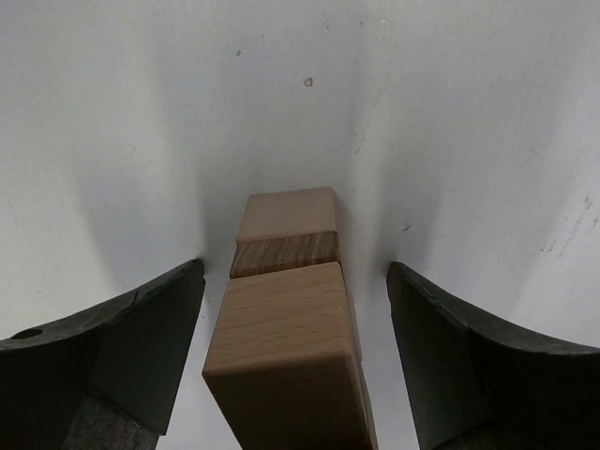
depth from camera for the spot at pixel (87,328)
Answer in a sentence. The spot at pixel (87,328) is at a depth of 7.8 cm.
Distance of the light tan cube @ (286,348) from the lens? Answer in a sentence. As far as I can tell, the light tan cube @ (286,348) is 7.4 cm from the camera.
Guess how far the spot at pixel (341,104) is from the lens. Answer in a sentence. The camera is separated from the spot at pixel (341,104) by 11.7 cm.
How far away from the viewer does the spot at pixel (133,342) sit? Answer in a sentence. The spot at pixel (133,342) sits 9.2 cm from the camera.
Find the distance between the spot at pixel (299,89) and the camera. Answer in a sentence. The range from the camera to the spot at pixel (299,89) is 11.5 cm.
